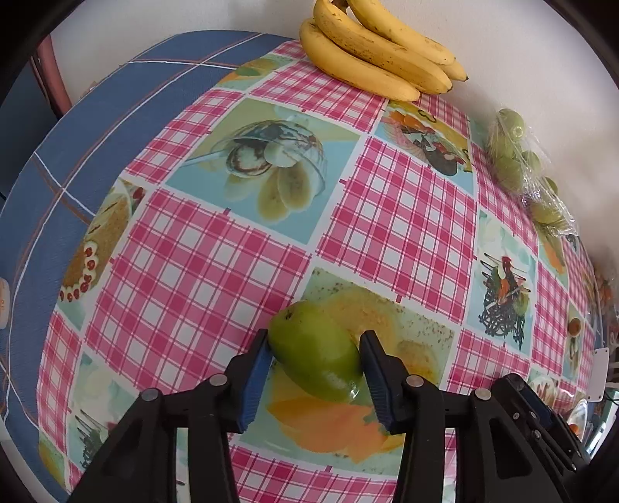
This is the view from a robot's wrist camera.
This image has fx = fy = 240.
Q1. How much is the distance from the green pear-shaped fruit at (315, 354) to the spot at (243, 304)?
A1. about 5.5 centimeters

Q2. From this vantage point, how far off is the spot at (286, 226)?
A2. about 14.5 centimeters

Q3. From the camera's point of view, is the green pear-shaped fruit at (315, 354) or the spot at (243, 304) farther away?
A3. the spot at (243, 304)

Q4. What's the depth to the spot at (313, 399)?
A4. about 12.1 centimeters

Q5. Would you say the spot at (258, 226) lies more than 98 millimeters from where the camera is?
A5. yes

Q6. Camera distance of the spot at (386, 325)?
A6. about 14.0 centimeters

